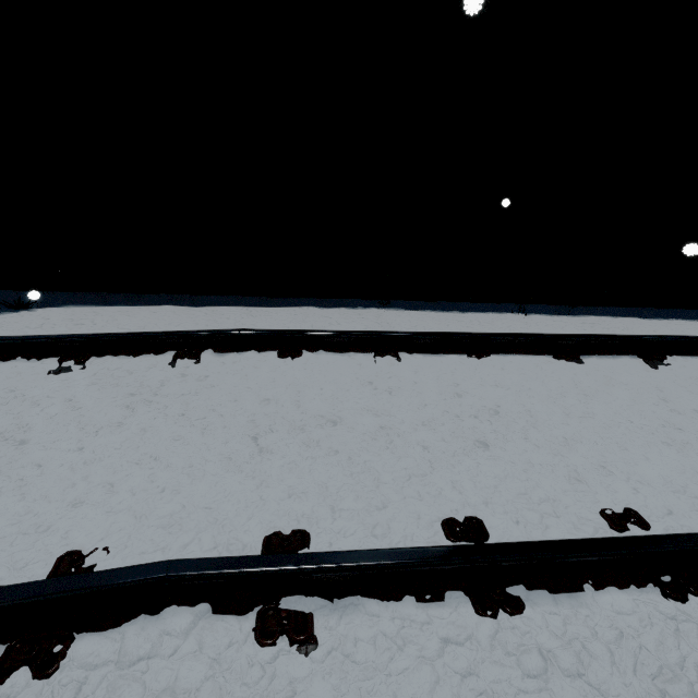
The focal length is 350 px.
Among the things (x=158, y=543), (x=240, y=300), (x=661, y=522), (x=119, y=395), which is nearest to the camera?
(x=158, y=543)

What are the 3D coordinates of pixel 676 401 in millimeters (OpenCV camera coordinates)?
(2725, 440, 2902)

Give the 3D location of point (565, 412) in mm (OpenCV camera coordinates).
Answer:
(1642, 484, 2646)

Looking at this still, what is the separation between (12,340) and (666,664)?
13.9ft

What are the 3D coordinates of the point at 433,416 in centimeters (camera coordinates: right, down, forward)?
(60, 48, 249)

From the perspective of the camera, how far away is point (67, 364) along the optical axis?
275cm

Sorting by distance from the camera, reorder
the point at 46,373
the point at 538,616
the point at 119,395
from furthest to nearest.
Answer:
1. the point at 46,373
2. the point at 119,395
3. the point at 538,616

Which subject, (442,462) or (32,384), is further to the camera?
(32,384)

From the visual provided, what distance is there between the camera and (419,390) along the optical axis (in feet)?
9.12

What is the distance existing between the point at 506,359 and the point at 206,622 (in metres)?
2.98

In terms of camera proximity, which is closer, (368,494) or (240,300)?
(368,494)

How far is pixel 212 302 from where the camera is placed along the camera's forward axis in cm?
472

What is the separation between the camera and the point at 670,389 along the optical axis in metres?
3.03

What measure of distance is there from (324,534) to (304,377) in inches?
54.6

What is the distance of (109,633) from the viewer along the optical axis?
4.07 feet

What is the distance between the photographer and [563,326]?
4156mm

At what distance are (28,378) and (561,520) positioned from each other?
3.60m

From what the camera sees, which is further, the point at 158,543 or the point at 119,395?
the point at 119,395

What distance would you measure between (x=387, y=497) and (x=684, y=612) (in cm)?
127

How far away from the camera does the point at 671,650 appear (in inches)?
51.7

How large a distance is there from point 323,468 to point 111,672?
1.12 metres

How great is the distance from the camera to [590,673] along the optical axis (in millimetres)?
1239

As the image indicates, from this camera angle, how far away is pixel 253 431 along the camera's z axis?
221 centimetres
